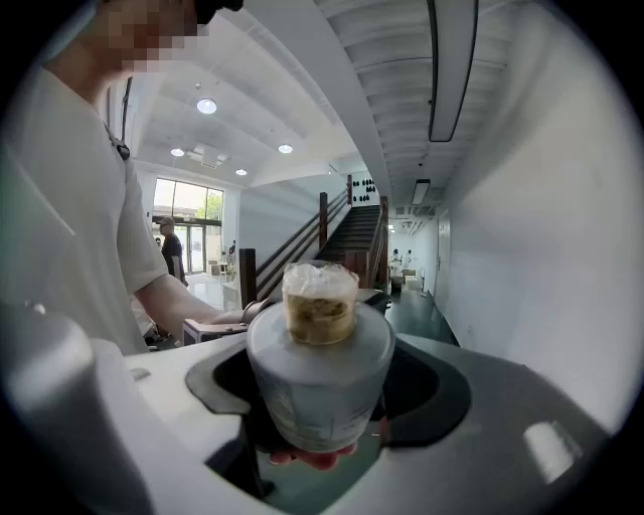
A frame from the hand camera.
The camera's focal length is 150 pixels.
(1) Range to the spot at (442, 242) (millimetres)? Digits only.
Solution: 2813
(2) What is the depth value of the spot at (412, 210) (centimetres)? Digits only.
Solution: 383.6
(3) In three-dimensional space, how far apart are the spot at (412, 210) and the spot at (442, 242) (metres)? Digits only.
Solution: 1.434
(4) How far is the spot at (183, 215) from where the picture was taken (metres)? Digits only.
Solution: 5.543
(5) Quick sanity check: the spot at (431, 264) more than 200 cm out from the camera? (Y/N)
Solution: Y
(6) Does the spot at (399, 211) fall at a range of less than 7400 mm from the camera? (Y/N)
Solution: Y
